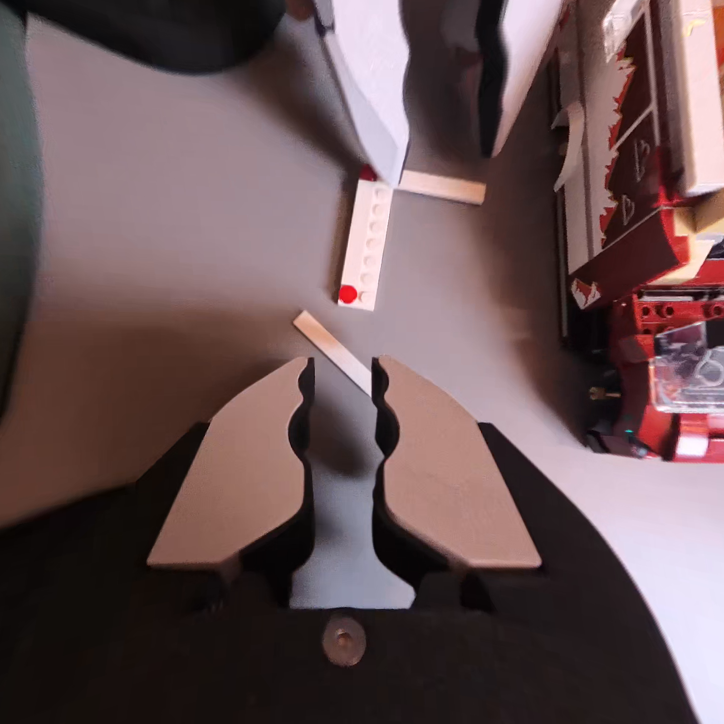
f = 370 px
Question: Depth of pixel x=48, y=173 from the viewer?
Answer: 17.9 centimetres

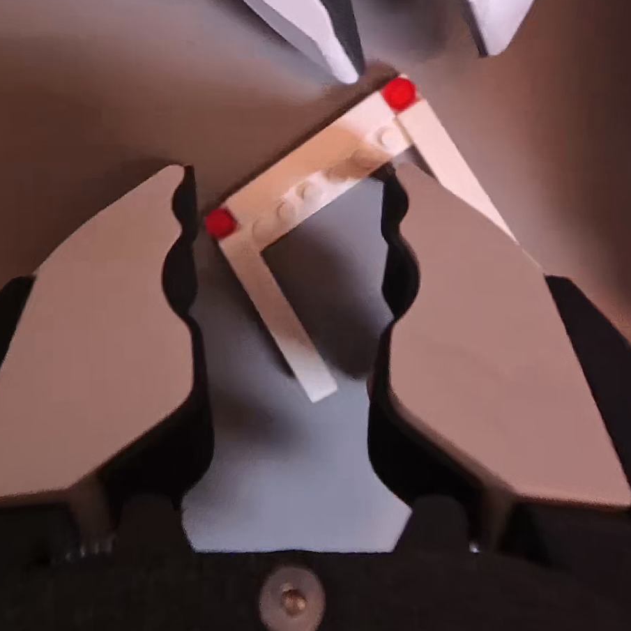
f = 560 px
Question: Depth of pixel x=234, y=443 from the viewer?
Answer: 16.7 centimetres

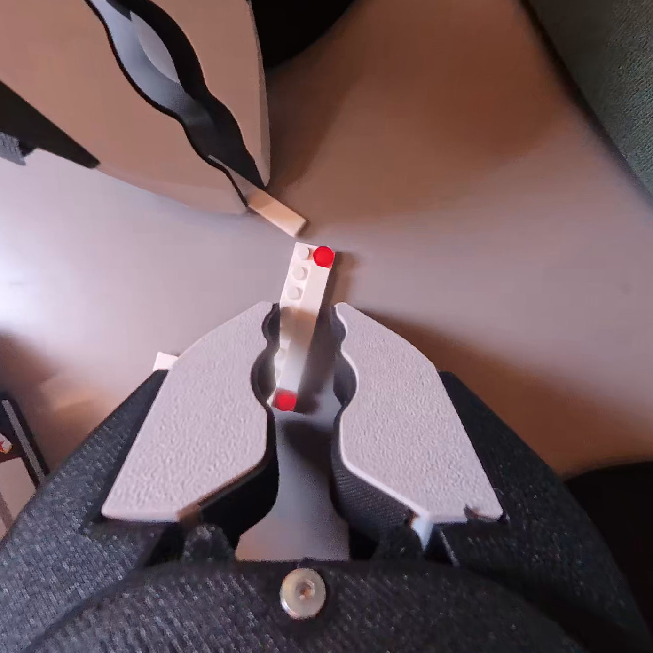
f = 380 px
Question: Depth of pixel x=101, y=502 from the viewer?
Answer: 6.2 centimetres

